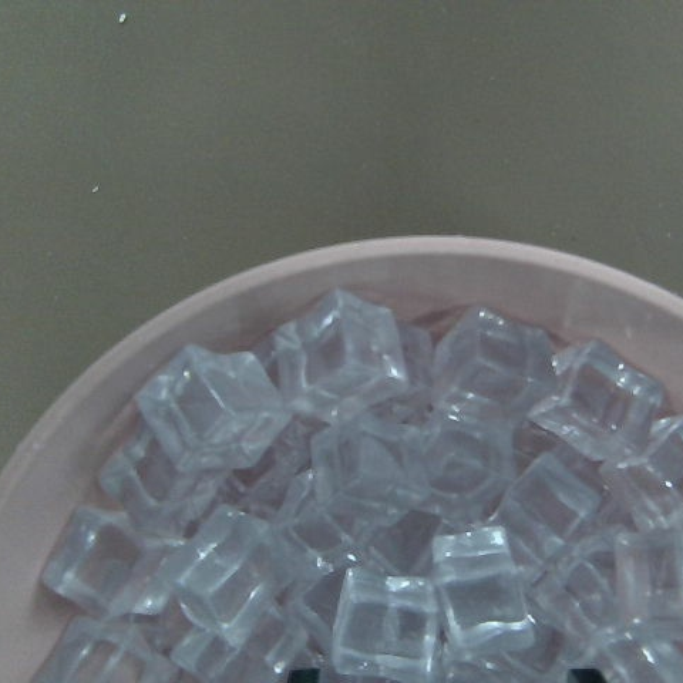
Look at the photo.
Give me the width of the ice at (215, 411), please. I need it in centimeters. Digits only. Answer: 2.8
